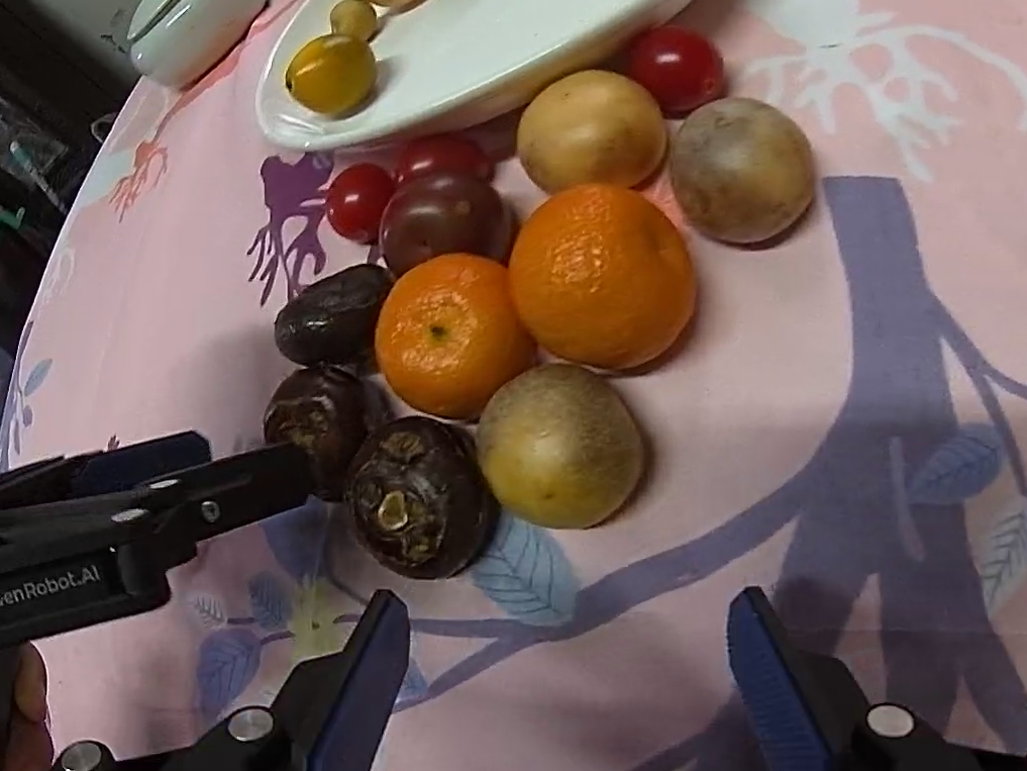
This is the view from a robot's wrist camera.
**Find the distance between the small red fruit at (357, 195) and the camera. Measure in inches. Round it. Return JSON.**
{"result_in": 8}

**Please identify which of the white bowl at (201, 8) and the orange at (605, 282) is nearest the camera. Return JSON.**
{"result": "orange"}

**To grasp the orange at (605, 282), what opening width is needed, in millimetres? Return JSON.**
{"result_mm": 46}

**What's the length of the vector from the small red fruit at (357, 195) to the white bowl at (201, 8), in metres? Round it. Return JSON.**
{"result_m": 0.36}

